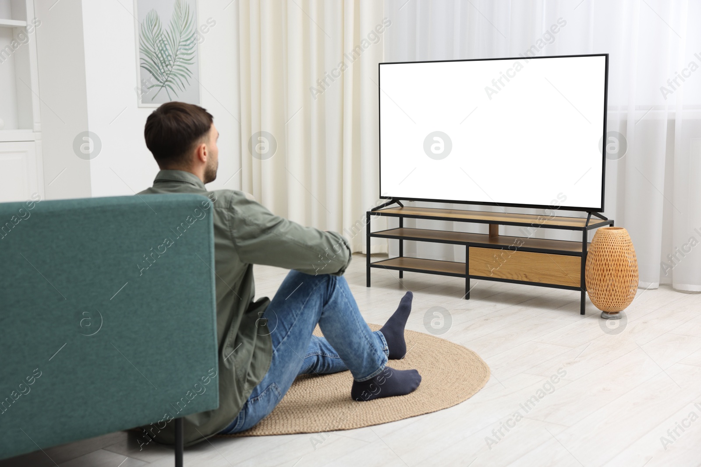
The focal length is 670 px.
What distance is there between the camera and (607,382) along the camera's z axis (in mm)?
2230

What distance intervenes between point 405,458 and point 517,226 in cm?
233

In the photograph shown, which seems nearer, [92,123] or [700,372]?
[700,372]

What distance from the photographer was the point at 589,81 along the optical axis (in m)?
3.16

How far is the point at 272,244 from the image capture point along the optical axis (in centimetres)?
154

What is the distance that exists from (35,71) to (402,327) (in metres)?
3.09

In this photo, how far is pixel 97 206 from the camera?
1.25 m

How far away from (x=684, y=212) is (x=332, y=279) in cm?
251

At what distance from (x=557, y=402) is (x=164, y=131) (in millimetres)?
1394

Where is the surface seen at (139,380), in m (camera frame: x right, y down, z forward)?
(-0.43, 0.30, 1.38)

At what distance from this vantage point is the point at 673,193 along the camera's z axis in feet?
11.7

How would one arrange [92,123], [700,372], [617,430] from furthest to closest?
[92,123], [700,372], [617,430]

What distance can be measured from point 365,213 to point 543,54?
1.61 meters

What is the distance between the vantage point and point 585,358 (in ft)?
8.16

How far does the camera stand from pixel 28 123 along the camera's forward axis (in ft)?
13.9

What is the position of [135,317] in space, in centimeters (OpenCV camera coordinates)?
(-43, 17, 135)

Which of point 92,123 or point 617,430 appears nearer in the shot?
point 617,430

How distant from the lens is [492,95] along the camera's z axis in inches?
134

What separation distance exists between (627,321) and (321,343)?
1.54 meters

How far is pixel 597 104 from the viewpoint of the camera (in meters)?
3.14

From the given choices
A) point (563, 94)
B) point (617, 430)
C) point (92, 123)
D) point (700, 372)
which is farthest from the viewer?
point (92, 123)

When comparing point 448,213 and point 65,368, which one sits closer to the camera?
point 65,368

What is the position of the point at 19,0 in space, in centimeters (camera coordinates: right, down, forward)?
(-203, -143, 413)
